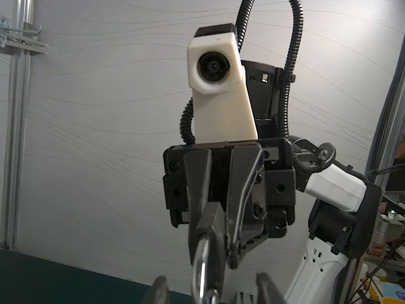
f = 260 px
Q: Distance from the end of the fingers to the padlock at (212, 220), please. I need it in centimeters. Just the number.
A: 3.9
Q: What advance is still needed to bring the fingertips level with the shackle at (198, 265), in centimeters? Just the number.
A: 1.6
